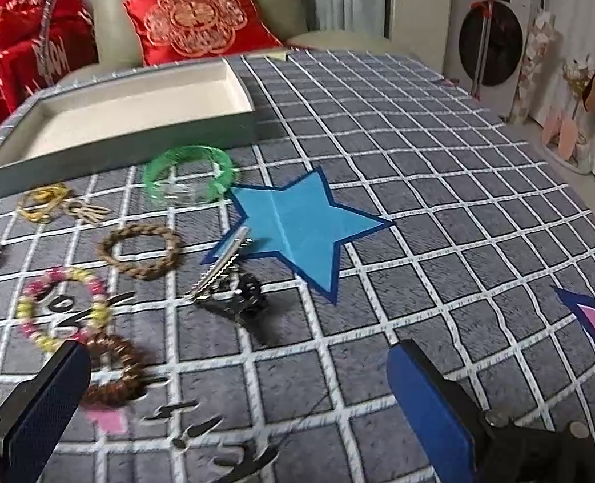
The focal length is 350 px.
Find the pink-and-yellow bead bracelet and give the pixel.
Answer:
[63,304]

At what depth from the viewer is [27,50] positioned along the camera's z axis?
2.357 ft

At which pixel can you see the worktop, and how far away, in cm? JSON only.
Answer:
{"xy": [447, 207], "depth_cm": 27.2}

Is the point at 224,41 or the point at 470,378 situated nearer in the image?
the point at 470,378

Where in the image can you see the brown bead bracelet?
(128, 371)

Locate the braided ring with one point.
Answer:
(141, 248)

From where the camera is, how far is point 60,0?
1019 mm

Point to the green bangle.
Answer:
(190,179)

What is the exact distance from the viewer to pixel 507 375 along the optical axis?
0.550 feet

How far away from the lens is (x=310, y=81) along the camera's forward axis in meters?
0.468

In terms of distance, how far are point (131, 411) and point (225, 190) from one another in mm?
181

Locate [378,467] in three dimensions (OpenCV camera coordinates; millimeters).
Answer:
(41, 102, 134)

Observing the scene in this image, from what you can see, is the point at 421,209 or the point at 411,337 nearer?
the point at 411,337

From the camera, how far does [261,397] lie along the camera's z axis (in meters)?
0.158

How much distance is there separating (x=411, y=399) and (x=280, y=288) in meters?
0.127

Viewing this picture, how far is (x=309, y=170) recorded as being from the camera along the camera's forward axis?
0.974 feet

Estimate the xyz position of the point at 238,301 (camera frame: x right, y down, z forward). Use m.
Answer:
(-0.031, 0.032, 0.182)

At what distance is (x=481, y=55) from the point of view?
1218 millimetres

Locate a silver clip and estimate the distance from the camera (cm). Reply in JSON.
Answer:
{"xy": [229, 256], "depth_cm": 21.3}

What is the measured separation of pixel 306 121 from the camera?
1.199 ft

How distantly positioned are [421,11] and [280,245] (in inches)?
48.35

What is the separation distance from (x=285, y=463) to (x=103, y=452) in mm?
86

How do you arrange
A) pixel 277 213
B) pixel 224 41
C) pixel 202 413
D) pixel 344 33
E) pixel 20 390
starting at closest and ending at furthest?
pixel 20 390
pixel 202 413
pixel 277 213
pixel 224 41
pixel 344 33
